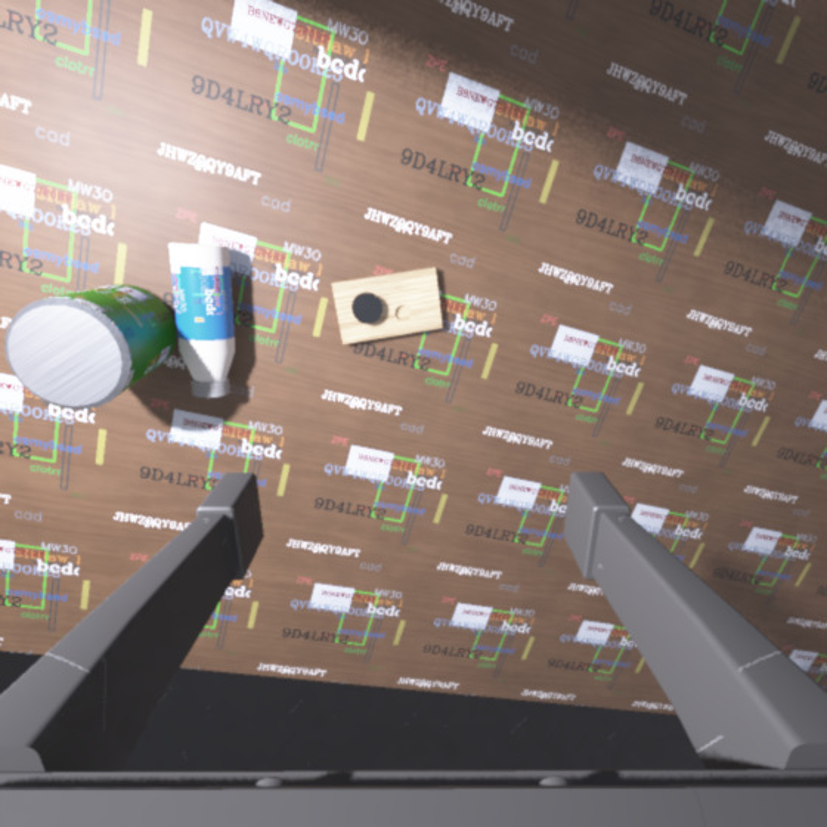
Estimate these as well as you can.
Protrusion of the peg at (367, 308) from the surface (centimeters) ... 1
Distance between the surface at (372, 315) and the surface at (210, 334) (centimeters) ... 13
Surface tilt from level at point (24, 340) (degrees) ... 0
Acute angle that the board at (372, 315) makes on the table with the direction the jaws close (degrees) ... 8
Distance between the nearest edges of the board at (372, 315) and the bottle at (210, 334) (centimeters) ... 8
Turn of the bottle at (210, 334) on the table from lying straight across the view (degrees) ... 87
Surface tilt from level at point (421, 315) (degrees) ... 0
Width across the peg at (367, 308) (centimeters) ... 3
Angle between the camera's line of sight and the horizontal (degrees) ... 69
